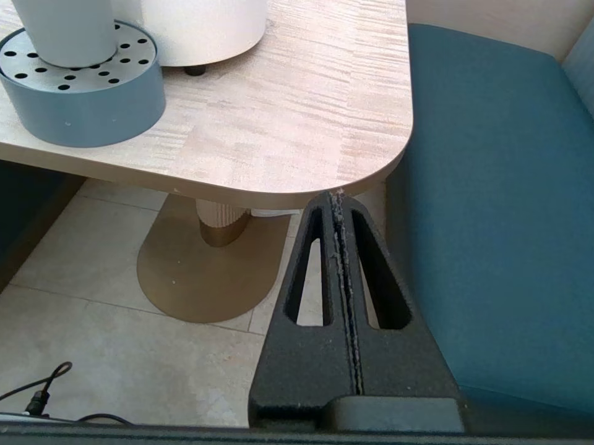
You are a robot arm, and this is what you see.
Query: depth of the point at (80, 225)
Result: 1.172 m
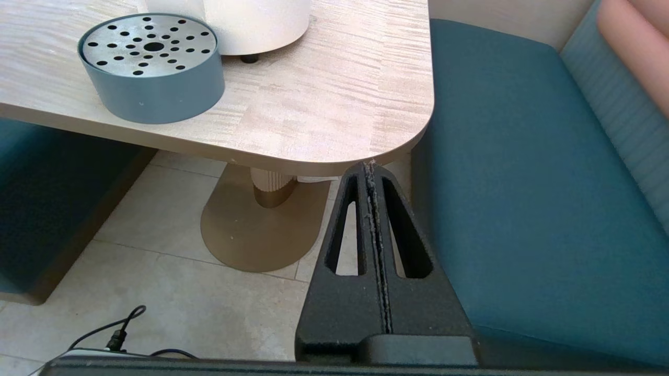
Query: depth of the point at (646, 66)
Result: 0.858 m
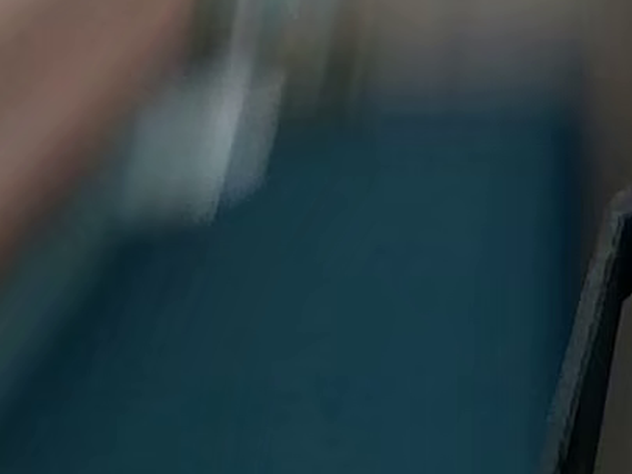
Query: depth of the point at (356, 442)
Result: 0.844 m
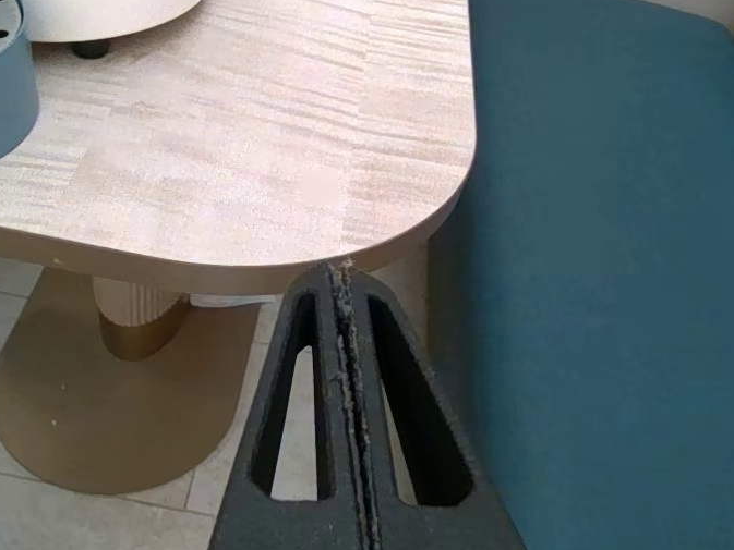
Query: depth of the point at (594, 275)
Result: 0.842 m
